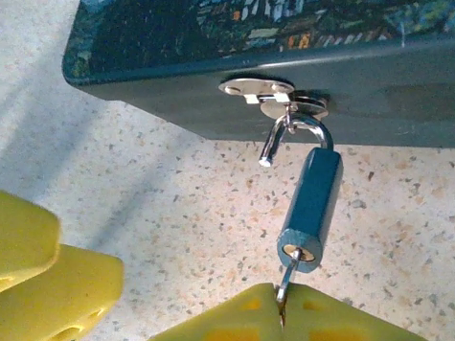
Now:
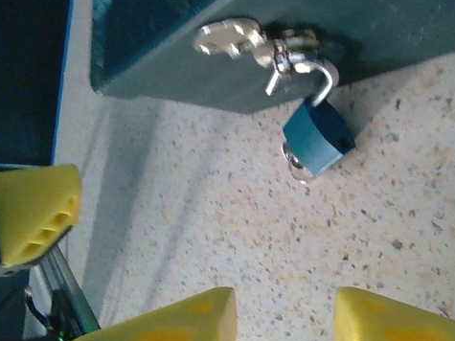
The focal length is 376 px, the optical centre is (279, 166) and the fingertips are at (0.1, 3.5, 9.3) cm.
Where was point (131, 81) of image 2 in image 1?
[121, 88]
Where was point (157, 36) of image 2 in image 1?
[183, 64]
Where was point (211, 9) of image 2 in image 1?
[262, 66]
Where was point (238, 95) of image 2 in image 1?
[216, 124]
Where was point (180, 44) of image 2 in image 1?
[206, 79]
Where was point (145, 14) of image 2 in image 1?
[169, 35]
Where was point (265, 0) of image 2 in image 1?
[314, 76]
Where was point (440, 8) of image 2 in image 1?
[434, 117]
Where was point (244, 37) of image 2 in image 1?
[270, 93]
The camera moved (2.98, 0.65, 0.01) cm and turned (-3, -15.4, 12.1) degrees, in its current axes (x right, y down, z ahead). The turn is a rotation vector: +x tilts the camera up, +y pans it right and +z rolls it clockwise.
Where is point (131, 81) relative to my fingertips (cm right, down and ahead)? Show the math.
In image 1: (121, 88)
Lens distortion: small
With the camera's turn undone = (121, 88) rotated by (3, 15.4, -12.1) degrees = (215, 97)
Parallax in x = 215 - 131 = 84 px
Pixels from centre = 215 - 279 = -64 px
Depth = (focal length × move right - pixels from centre × move ahead) / parallax = (376 × 2.98 - (-64) × 0.01) / 84 = (1120.48 - (-0.64)) / 84 = 1121.12 / 84 = 13.3 cm
Right of the camera = (x - centre x) × depth / focal length = (131 - 279) × 13.3 / 376 = -5.2 cm
Down from the camera = (y - centre y) × depth / focal length = (81 - 166) × 13.3 / 376 = -3.0 cm
Offset = (right, down, depth) - fingertips = (-5.2, -3.0, 13.3) - (0.1, 3.5, 9.3) = (-5.3, -6.5, 4.0) cm
Would closing now pinch that exact spot? no
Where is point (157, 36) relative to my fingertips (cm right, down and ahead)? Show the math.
In image 1: (183, 64)
Lens distortion: small
With the camera's turn undone = (183, 64) rotated by (3, 15.4, -12.1) degrees = (264, 58)
Parallax in x = 264 - 157 = 107 px
Pixels from centre = 264 - 279 = -15 px
Depth = (focal length × move right - pixels from centre × move ahead) / parallax = (376 × 2.98 - (-15) × 0.01) / 107 = (1120.48 - (-0.15)) / 107 = 1120.63 / 107 = 10.5 cm
Right of the camera = (x - centre x) × depth / focal length = (157 - 279) × 10.5 / 376 = -3.4 cm
Down from the camera = (y - centre y) × depth / focal length = (36 - 166) × 10.5 / 376 = -3.6 cm
Offset = (right, down, depth) - fingertips = (-3.4, -3.6, 10.5) - (0.1, 3.5, 9.3) = (-3.5, -7.1, 1.2) cm
Would closing now pinch that exact spot? no
